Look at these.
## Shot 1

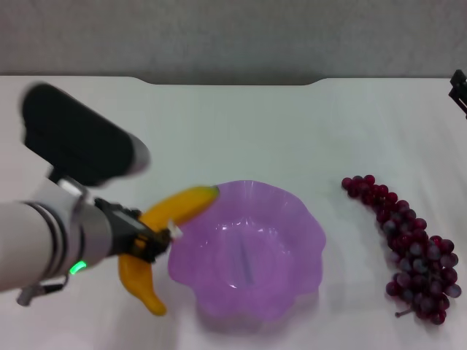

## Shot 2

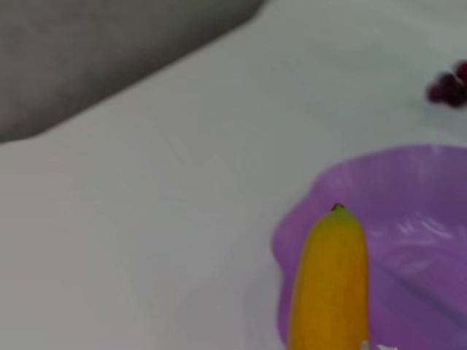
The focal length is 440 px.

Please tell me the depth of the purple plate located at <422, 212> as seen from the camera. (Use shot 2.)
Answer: 37.0 cm
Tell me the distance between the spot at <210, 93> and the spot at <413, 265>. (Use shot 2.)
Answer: 28.7 cm
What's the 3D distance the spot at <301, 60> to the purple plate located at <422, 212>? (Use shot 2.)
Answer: 24.1 cm
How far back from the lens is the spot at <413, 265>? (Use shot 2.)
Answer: 35.2 cm
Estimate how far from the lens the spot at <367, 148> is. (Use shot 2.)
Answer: 42.5 cm
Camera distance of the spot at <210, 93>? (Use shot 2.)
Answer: 51.6 cm
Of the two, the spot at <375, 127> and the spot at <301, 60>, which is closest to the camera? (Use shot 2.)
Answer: the spot at <375, 127>
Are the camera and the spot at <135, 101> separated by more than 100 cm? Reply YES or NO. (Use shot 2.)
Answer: NO
